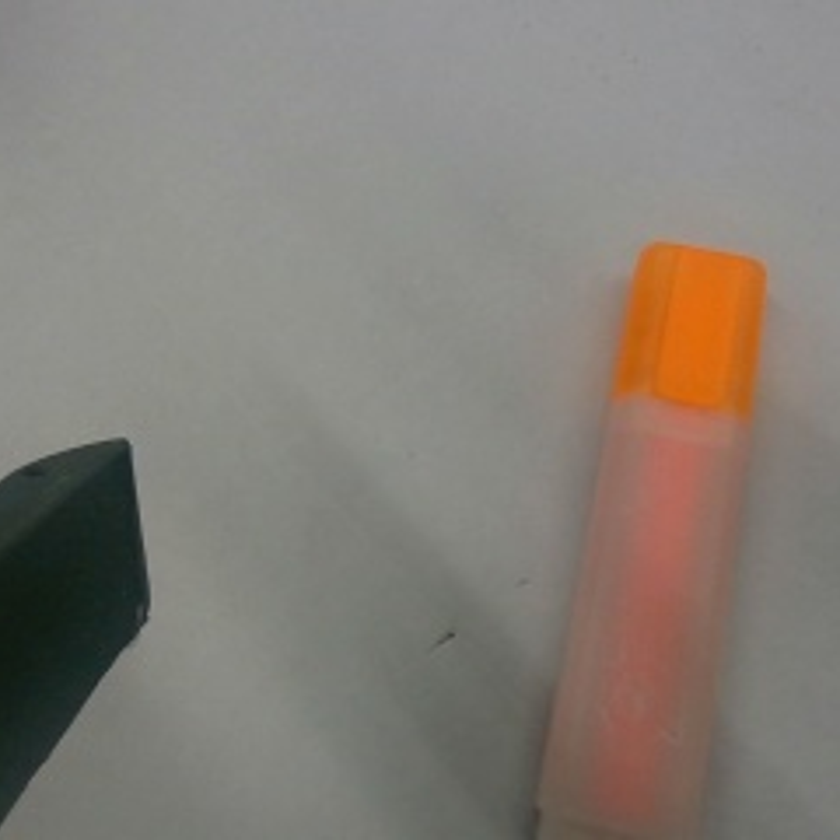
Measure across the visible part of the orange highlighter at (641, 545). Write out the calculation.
Physical span ≈ 2.6 cm
Endpoints: (585, 537), (734, 559)
Span in pixels = √((734 − 585)² + (559 − 537)²) = 151 px
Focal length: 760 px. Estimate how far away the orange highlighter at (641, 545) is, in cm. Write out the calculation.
Distance = focal length × physical span ÷ span in pixels = 760 × 2.6 ÷ 151 = 13.1 cm
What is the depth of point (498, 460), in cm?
15.4
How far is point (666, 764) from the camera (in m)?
0.122
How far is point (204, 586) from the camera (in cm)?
14.9
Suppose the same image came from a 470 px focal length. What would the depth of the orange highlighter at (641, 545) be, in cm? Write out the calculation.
Distance = focal length × physical span ÷ span in pixels = 470 × 2.6 ÷ 151 = 8.1 cm
